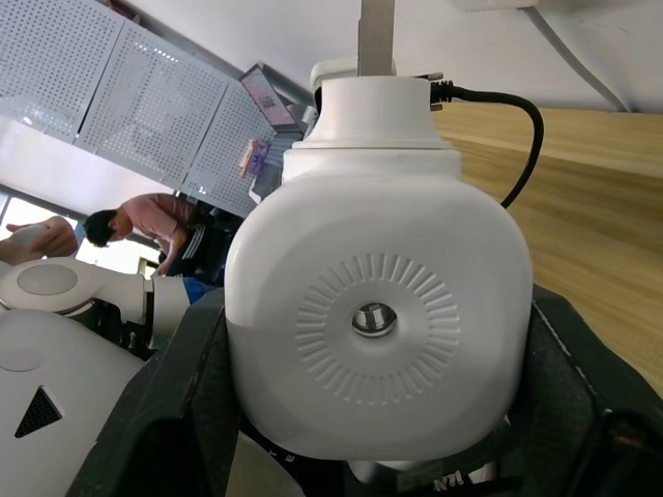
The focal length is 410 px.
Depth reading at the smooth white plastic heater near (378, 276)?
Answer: about 7.2 centimetres
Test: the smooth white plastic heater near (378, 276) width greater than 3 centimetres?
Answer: yes
